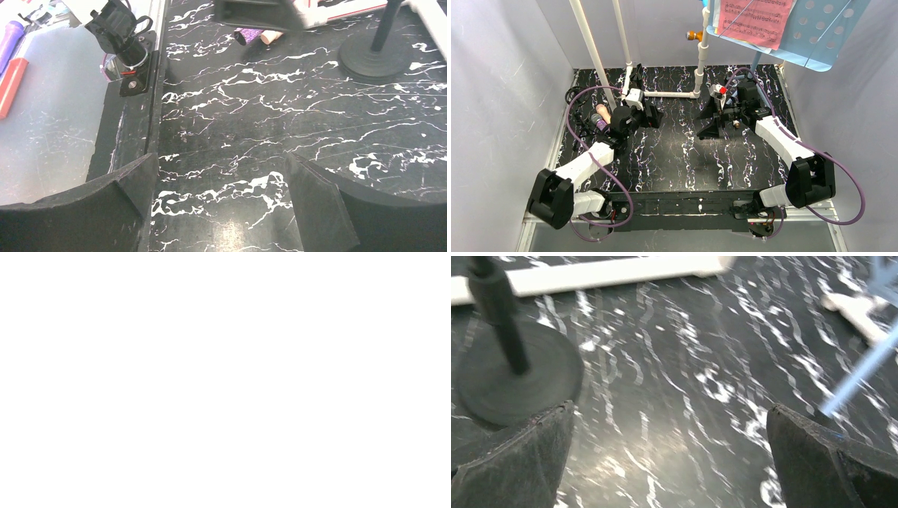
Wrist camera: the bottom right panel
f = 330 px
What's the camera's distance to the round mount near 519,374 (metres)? About 0.294 m from the camera.
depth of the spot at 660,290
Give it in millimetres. Approximately 392 mm.
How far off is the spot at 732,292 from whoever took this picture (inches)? Its depth is about 16.6 in.
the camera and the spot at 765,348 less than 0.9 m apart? yep
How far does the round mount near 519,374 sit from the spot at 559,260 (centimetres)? It's about 15.6 cm.
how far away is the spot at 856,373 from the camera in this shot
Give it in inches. 13.0 in or so.
